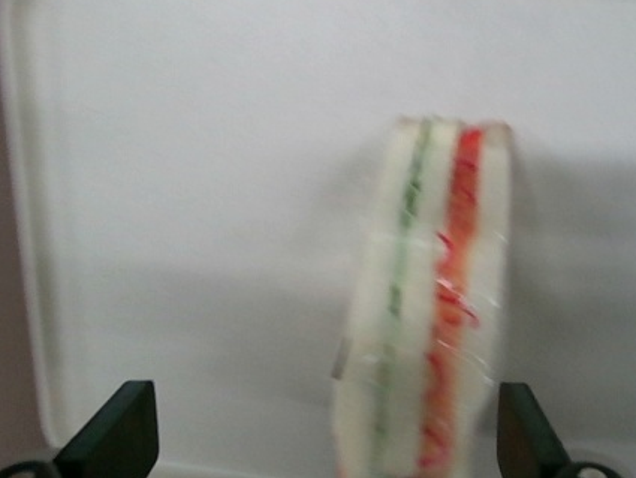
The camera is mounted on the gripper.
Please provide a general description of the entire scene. A wrapped sandwich with visible green and reddish-orange filling layers rests on a pale, plain surface with a raised edge at the left. Two dark gripper fingers are visible at the lower left and lower right. The image is somewhat blurred, and soft shadows fall across the surface.
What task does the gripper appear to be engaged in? Picking up a wrapped sandwich
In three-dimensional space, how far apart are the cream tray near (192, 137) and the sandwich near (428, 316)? 5.5 inches.
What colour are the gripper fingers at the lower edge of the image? Black
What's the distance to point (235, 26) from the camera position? 9.7 inches.
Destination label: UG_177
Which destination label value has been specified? UG_177
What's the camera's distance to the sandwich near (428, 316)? 7.3 inches.
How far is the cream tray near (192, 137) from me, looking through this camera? 10.5 inches.
